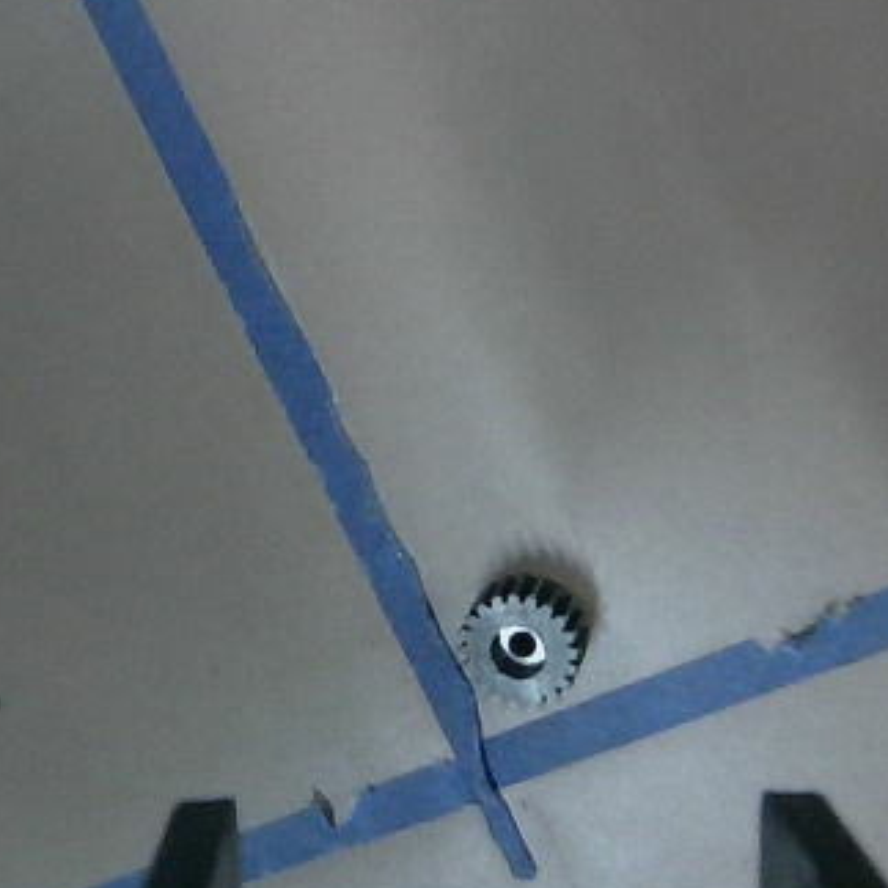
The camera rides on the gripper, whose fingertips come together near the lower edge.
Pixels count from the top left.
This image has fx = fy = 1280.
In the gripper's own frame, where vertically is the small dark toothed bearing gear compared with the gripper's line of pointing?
up 0.004 m
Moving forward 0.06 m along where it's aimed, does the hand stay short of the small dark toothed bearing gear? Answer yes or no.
yes
